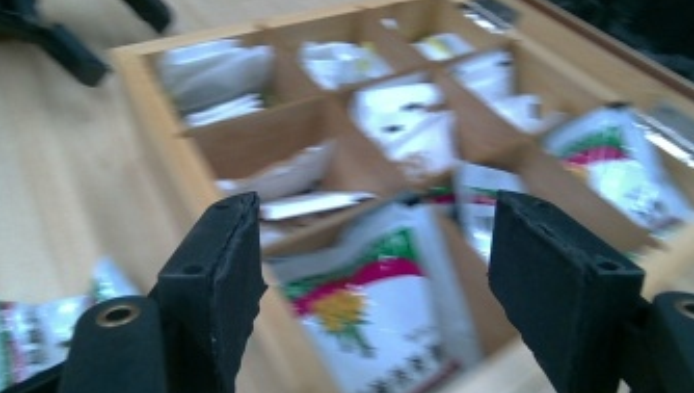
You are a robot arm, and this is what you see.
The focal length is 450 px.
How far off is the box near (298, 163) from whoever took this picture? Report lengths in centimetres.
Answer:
21.6cm
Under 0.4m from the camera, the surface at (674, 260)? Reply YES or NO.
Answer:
YES
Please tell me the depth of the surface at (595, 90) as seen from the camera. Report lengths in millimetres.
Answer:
250mm
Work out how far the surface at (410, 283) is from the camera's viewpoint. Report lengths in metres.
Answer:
0.170m
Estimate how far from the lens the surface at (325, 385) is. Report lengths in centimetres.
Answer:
12.8cm
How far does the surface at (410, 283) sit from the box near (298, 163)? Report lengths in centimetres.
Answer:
8.2cm
